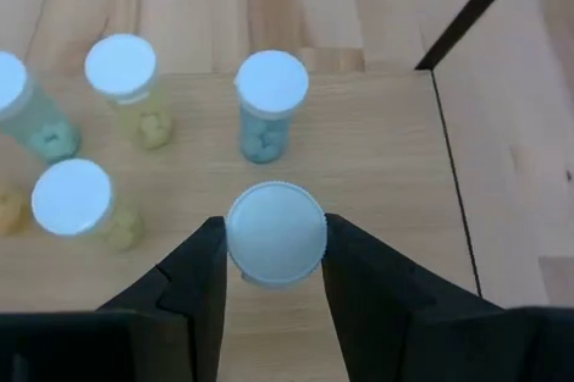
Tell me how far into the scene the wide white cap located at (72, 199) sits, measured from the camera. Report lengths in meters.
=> 0.130m.
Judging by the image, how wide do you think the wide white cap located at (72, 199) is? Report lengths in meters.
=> 0.027m.
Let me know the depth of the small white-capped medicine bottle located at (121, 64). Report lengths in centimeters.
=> 14.7cm.
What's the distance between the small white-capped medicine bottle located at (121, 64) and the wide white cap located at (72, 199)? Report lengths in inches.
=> 2.1in.
